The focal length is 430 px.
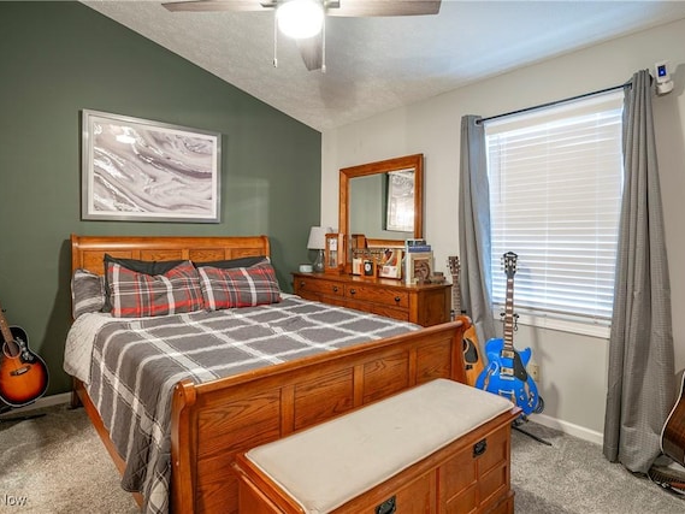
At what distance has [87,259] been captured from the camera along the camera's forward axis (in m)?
3.16

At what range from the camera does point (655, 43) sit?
2391mm

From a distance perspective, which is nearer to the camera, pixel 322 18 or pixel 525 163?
pixel 322 18

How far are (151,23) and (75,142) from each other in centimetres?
108

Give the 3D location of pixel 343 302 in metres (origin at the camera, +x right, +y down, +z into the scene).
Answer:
(0.01, 0.40, 3.76)

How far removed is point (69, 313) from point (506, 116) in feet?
11.6

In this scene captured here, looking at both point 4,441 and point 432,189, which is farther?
point 432,189

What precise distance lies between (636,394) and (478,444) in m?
1.22

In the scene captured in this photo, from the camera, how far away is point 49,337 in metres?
3.16

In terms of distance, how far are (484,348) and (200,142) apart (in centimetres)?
289

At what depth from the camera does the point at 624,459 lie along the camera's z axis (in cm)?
234

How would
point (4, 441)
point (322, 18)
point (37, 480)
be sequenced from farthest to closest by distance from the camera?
point (4, 441) → point (37, 480) → point (322, 18)

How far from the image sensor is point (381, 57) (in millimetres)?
3077

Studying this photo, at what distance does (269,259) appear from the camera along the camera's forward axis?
3.86 metres

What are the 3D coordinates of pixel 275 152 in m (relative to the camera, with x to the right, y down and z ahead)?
(-0.67, -1.05, 4.26)

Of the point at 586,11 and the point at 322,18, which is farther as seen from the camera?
the point at 586,11

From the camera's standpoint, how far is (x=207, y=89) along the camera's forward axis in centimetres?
381

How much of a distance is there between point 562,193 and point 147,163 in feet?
10.3

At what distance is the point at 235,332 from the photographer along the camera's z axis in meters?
2.40

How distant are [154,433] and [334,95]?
10.2 ft

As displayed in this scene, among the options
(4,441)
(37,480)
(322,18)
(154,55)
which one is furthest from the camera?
(154,55)

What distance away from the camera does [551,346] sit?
2.87 metres

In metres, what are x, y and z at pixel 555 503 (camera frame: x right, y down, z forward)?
(1.03, 1.19, 2.05)
